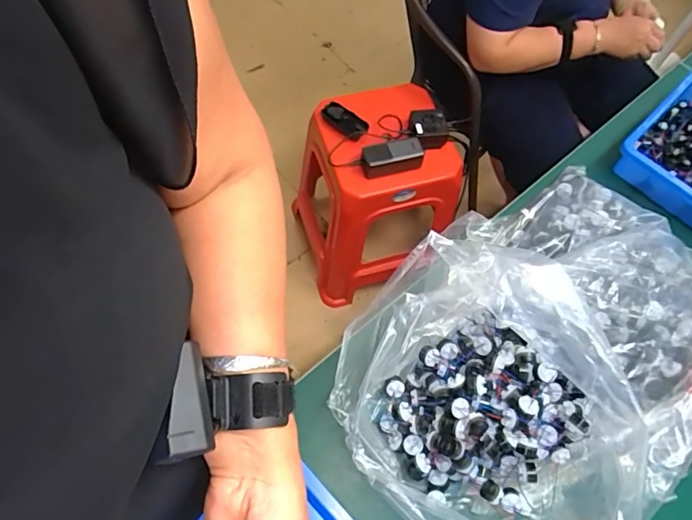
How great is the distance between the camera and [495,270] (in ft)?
1.64

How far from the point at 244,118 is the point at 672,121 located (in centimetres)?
79.8

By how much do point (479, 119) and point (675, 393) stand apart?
2.736 ft

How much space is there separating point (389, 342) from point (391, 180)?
57.3 cm

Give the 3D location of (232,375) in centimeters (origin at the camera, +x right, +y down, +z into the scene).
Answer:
(-7.4, 7.5, 31.0)

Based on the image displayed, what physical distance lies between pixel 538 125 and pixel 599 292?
73.1 cm

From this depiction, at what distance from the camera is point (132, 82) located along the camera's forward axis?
207 millimetres

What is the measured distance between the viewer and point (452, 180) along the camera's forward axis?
1105mm

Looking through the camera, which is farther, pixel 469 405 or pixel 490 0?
pixel 490 0

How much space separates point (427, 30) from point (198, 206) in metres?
0.98

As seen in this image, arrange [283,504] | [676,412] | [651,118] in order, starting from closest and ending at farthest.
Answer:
[283,504] → [676,412] → [651,118]

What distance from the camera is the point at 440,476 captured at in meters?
0.52

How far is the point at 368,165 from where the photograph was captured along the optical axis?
3.409 ft

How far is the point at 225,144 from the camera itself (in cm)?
30.9

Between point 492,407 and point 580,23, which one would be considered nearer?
point 492,407

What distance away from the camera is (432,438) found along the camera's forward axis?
0.52 m

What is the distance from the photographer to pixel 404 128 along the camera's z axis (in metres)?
1.12

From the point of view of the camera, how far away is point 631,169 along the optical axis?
0.74 metres

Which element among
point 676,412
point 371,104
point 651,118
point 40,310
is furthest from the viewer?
point 371,104

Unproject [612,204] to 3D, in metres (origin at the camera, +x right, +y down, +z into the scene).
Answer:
(0.369, -0.076, 0.661)

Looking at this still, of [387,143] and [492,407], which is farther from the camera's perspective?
[387,143]

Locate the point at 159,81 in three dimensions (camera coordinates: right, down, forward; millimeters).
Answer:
(-82, -79, 218)

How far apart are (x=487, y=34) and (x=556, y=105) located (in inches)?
9.03
